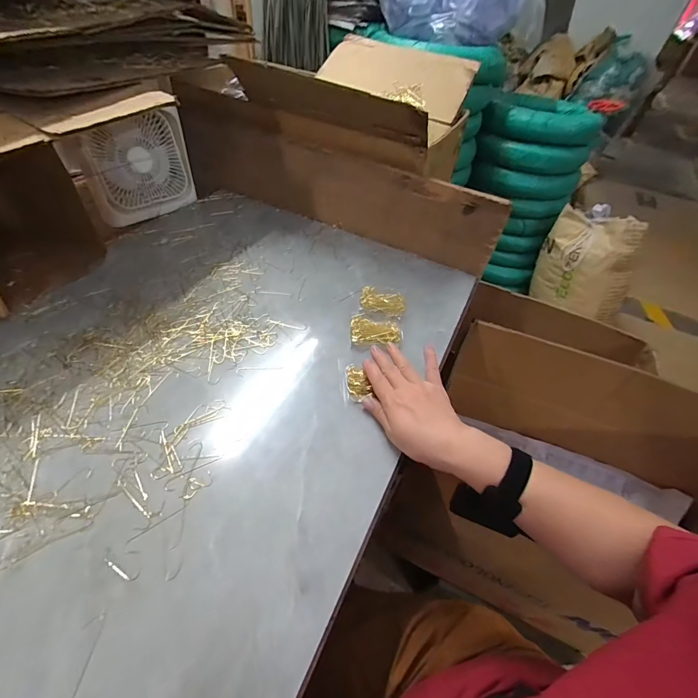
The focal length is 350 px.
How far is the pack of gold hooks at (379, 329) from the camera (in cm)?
51.9
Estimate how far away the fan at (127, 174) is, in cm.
69.1
